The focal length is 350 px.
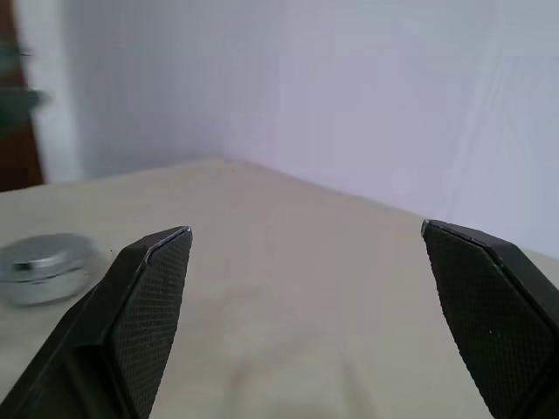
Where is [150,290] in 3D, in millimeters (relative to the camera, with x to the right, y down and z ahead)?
(-26, 17, 72)

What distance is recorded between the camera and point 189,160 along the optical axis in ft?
3.009

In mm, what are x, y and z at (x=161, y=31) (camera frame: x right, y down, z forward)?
(-279, -437, 841)

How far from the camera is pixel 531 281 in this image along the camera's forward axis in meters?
0.065

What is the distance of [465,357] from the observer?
0.080m

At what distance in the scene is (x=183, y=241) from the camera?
9.7 cm

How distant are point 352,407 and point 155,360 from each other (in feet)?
0.616

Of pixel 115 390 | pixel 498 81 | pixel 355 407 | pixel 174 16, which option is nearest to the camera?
pixel 115 390

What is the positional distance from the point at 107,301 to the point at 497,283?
0.075 meters

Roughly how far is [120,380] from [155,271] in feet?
0.073

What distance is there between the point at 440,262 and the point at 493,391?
0.032 meters

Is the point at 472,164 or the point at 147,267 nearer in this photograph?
the point at 147,267

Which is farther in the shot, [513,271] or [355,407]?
[355,407]

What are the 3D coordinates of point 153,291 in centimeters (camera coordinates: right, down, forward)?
(-2.6, 1.8, 7.4)

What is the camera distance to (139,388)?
66mm

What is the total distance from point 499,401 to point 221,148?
0.838 metres

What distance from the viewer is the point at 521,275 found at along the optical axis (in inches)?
2.59

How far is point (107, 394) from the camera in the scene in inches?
2.38

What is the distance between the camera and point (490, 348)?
0.071 metres

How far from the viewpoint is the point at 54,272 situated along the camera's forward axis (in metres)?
0.280

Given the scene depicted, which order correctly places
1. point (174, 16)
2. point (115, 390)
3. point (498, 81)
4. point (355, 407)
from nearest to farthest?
point (115, 390), point (355, 407), point (498, 81), point (174, 16)

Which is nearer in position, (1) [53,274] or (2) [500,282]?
(2) [500,282]

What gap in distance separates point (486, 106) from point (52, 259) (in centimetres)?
58.4
